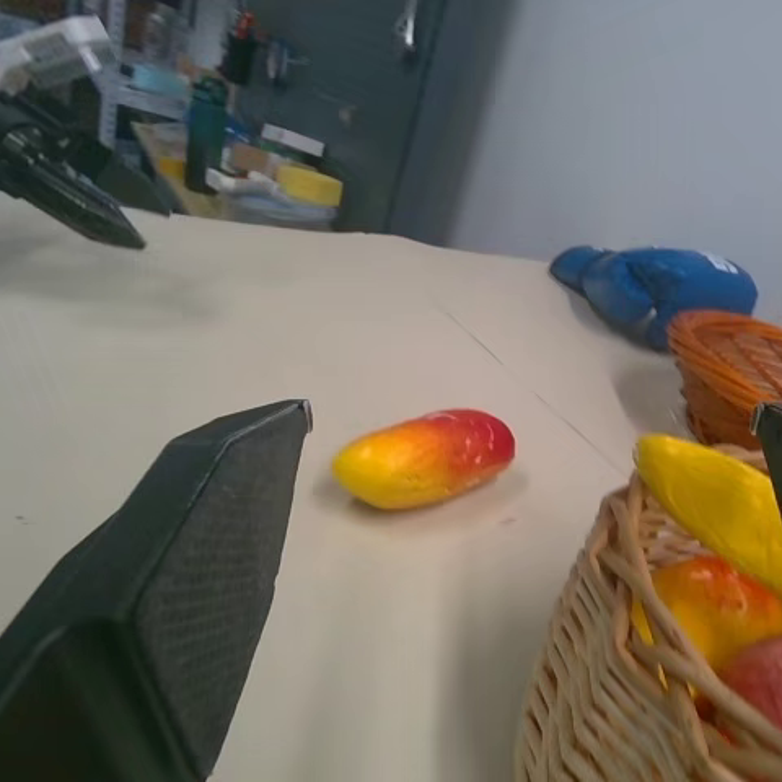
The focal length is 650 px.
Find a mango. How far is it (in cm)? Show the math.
Position in the image: (424, 458)
Edges: (411, 418), (439, 502)
Span in the image = sqrt((439 - 411)^2 + (502 - 418)^2) = 89 px
Actual span ≈ 4.6 cm
Depth = focal length * actual span / span in the image = 650 * 4.6 / 89 = 33.6 cm
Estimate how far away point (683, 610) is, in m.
0.251
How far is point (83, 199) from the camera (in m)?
0.367
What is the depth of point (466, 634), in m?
0.281
